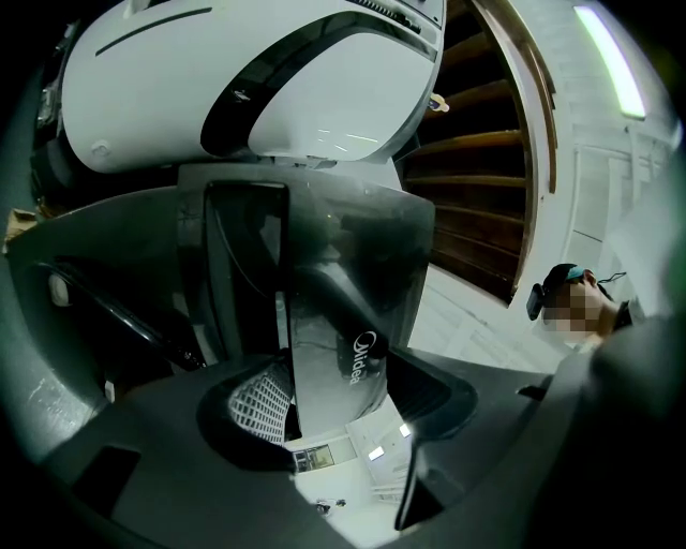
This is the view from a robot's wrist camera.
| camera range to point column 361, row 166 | 138.8 centimetres |
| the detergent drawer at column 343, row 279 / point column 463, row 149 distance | 151.8 centimetres |
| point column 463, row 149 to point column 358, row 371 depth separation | 78.1 centimetres |
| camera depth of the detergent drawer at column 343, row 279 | 7.0 centimetres |
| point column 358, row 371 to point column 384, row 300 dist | 4.8 centimetres |
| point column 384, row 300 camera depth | 8.3 centimetres |
